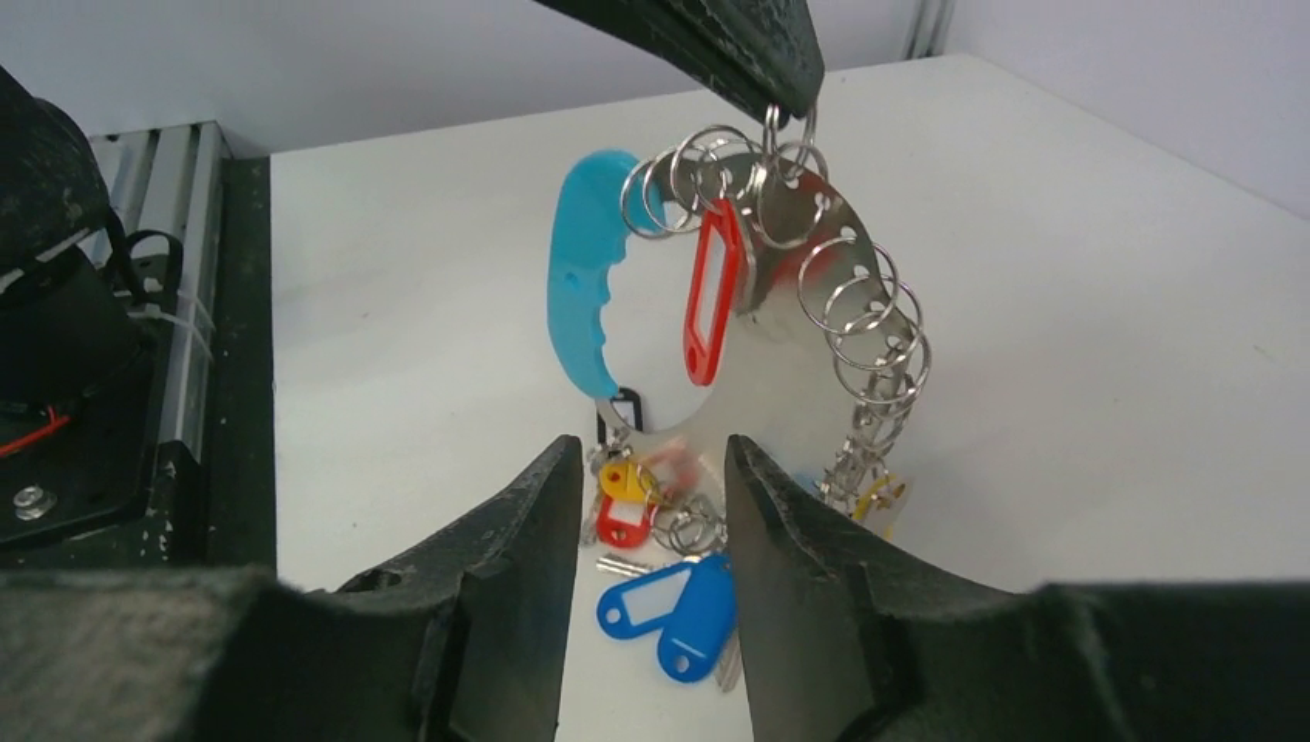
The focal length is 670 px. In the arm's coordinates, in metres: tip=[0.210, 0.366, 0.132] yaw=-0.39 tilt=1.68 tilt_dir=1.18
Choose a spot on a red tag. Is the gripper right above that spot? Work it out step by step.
Red tag: at (720, 248)
Spot straight below the gripper: (654, 676)
Offset right in the image ≈ 0.017 m
Offset up in the image ≈ 0.038 m
Image right, in the arm's axes = (cos(yaw), sin(yaw)) = (cos(-0.39), sin(-0.39)) = (0.925, -0.380)
Image up, in the arm's axes = (-sin(yaw), cos(yaw)) = (0.380, 0.925)
Move = offset right × image right + offset up × image up = 0.017 × (0.925, -0.380) + 0.038 × (0.380, 0.925) = (0.030, 0.029) m
Target = tip + move = (0.210, 0.366) + (0.030, 0.029) = (0.240, 0.395) m
Length of the move = √(0.030² + 0.029²) = 0.042 m
Lined up (within 0.02 m)? 0.042 ≥ 0.02, so no
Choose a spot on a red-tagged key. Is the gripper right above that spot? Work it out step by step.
Red-tagged key: at (624, 518)
Spot straight below the gripper: (654, 676)
Offset right in the image ≈ -0.012 m
Offset up in the image ≈ 0.064 m
Image right, in the arm's axes = (cos(yaw), sin(yaw)) = (cos(-0.39), sin(-0.39)) = (0.925, -0.380)
Image up, in the arm's axes = (-sin(yaw), cos(yaw)) = (0.380, 0.925)
Move = offset right × image right + offset up × image up = -0.012 × (0.925, -0.380) + 0.064 × (0.380, 0.925) = (0.013, 0.064) m
Target = tip + move = (0.210, 0.366) + (0.013, 0.064) = (0.223, 0.430) m
Length of the move = √(0.013² + 0.064²) = 0.065 m
Lined up (within 0.02 m)? 0.065 ≥ 0.02, so no
